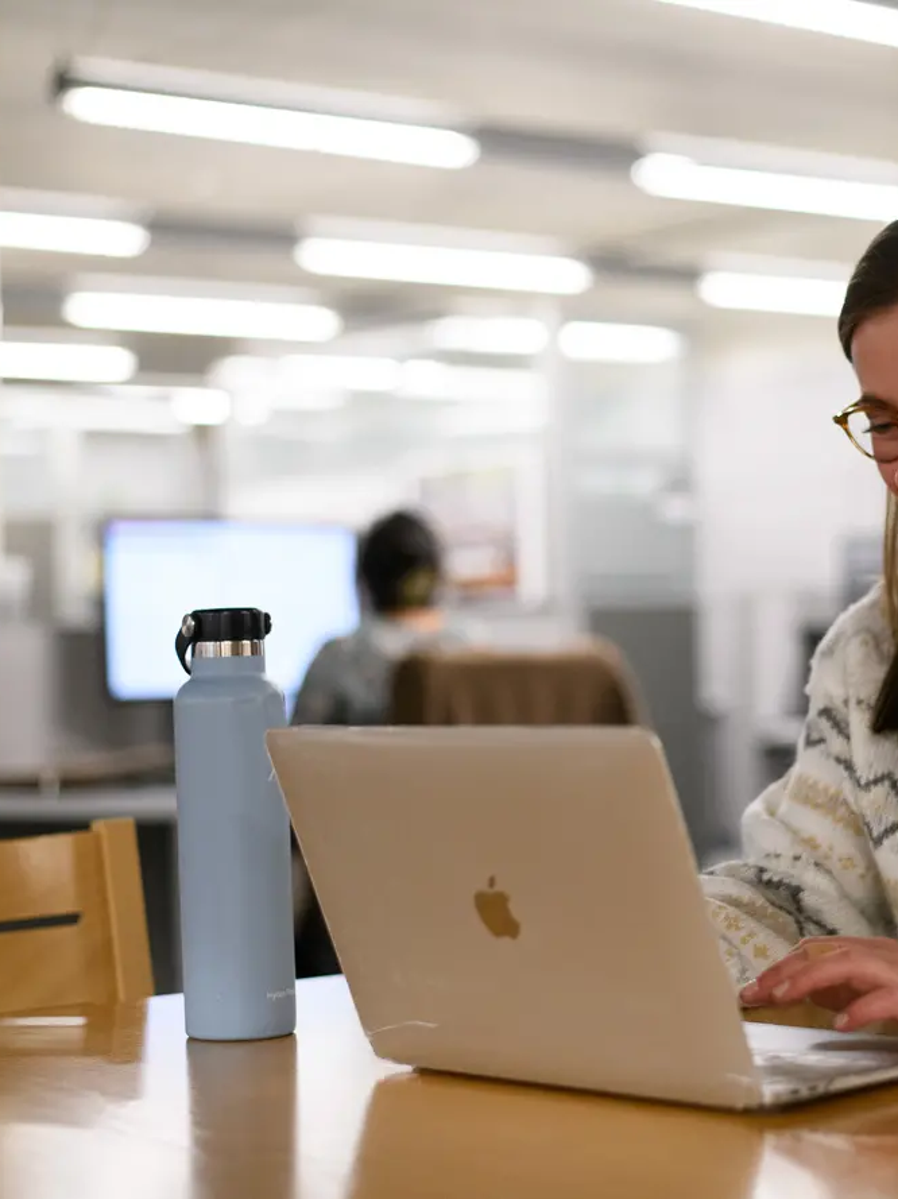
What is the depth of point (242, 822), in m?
1.063
